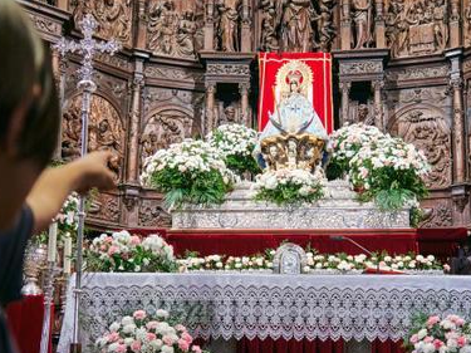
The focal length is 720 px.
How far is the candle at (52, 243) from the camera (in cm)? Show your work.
Edges: (53, 221), (51, 265)
True size: about 27.4 cm
Size in the image = sqrt((53 - 51)^2 + (265 - 221)^2) = 44 px
Distance from the camera = focal length * true size / size in the image = 720 * 27.4 / 44 = 448.4 cm
